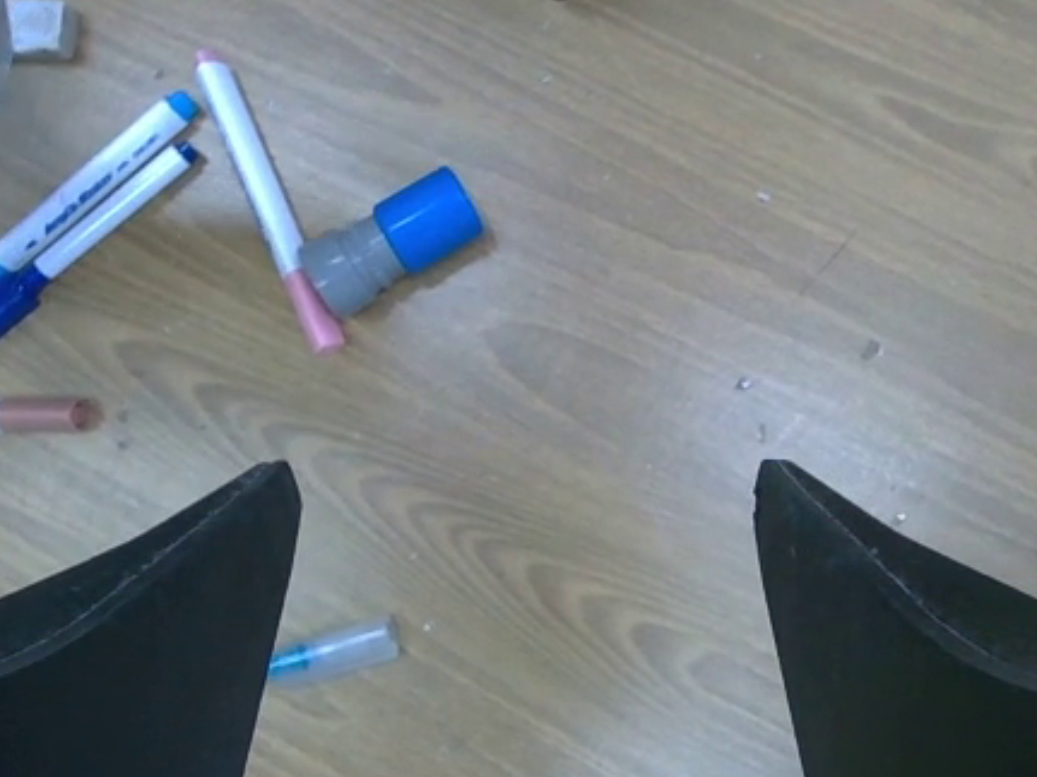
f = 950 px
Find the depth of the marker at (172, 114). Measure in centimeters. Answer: Approximately 34.8 cm.
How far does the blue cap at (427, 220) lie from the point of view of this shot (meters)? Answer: Approximately 0.322 m.
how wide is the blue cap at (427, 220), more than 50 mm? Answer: No.
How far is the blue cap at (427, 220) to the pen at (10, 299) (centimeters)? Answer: Approximately 15.9 cm.
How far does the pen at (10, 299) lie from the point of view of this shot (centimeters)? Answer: Approximately 34.3 cm.
